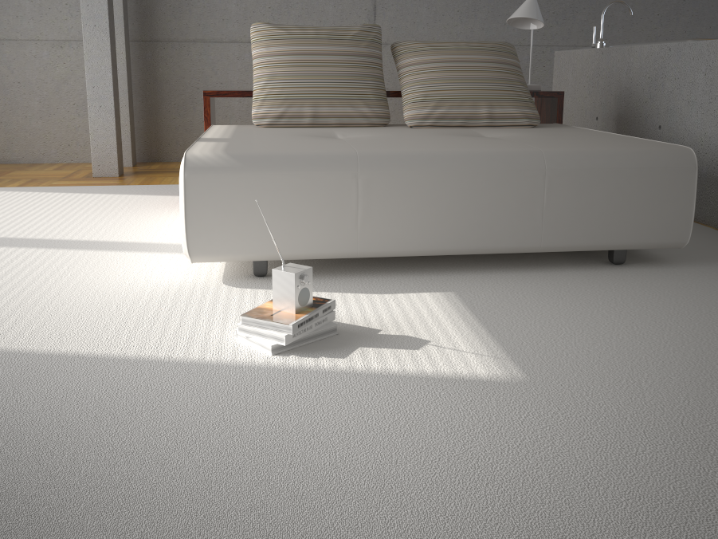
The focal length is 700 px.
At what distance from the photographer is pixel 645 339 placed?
2.25 metres

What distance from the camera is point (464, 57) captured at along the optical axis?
13.3 feet

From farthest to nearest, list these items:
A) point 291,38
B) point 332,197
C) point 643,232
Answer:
point 291,38
point 643,232
point 332,197

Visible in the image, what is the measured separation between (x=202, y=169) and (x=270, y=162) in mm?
261

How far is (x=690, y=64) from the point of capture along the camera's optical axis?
3.95 meters

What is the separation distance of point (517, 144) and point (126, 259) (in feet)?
5.94

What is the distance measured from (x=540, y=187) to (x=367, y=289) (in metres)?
0.83

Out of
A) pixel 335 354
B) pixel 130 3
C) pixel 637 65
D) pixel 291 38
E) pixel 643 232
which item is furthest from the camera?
pixel 130 3

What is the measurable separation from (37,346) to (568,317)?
1727mm

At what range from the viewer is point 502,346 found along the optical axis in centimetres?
219

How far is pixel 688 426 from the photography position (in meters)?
1.71

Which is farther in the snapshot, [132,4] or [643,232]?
[132,4]

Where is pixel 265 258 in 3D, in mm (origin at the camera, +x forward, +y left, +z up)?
(2817, 372, 44)

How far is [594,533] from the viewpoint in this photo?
1.33 m

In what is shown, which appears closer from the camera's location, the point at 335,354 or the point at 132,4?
the point at 335,354

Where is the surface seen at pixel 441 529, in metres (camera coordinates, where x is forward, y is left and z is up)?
(1.34, -0.15, -0.48)

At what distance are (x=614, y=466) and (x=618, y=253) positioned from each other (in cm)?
171

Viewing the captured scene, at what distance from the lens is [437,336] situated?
89.3 inches

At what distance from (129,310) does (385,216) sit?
1026mm

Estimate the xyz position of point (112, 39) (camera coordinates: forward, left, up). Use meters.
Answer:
(5.38, 1.92, 1.79)

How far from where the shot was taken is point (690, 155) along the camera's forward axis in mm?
2936

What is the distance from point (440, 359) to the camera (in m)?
2.10
